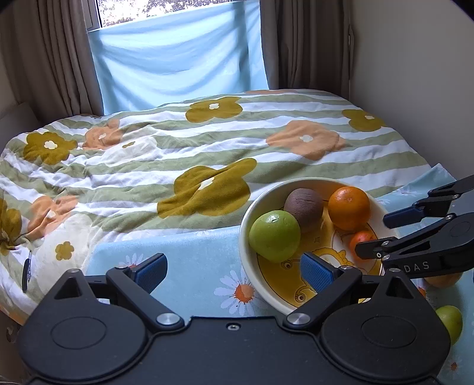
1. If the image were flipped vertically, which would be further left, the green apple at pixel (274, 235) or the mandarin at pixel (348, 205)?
the green apple
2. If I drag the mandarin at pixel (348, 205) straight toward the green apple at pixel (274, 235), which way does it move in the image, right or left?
left
